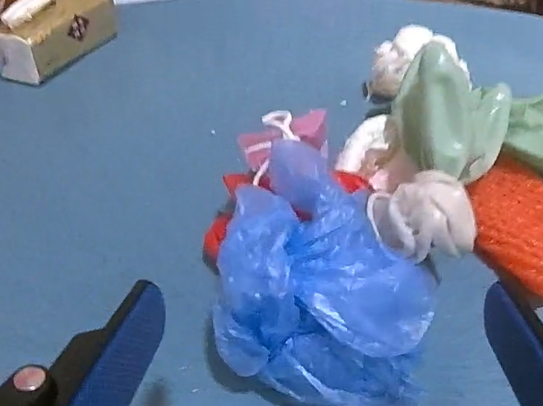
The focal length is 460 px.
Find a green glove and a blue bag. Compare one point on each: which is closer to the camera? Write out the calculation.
Green glove: at (452, 128), depth: about 18.6 cm
Blue bag: at (319, 312), depth: about 14.2 cm
Comparison: 14.2 < 18.6
Closer to the camera: blue bag
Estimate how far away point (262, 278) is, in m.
0.15
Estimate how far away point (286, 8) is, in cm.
49.1
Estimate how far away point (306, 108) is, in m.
0.33
